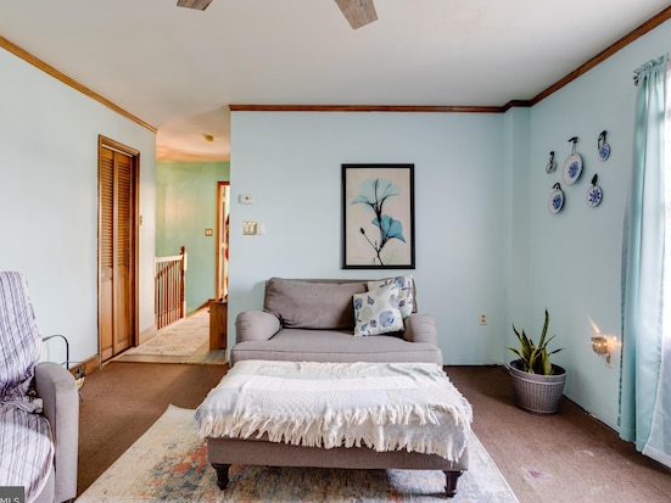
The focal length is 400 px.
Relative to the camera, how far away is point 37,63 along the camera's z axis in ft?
9.02

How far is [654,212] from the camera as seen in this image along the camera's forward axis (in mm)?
2119

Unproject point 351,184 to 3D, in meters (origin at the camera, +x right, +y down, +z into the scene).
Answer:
(0.15, -0.62, 3.69)

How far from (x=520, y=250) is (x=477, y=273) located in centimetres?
42

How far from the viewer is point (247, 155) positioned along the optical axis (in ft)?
12.0

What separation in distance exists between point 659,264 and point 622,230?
14.7 inches

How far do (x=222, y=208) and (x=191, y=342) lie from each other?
2.86m

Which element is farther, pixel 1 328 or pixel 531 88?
pixel 531 88

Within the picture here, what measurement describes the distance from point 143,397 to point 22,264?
1.25m

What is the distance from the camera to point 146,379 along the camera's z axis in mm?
3305

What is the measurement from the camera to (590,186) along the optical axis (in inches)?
109

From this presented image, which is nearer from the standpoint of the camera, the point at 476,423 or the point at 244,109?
the point at 476,423

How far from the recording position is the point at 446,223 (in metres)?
3.72

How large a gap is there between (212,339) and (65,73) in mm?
2700

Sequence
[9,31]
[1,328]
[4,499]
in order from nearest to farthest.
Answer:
[4,499] < [1,328] < [9,31]

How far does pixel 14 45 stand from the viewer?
2.54 m

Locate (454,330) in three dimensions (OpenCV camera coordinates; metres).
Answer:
(1.12, 0.74, 3.73)

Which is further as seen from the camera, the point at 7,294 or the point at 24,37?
the point at 24,37

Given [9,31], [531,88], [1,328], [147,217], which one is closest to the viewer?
[1,328]

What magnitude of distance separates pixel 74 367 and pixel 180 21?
264 cm

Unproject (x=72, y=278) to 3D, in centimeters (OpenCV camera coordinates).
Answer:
(-216, 22, 321)

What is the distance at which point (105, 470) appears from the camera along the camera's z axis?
78.0 inches

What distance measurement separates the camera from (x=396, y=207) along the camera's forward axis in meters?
3.69
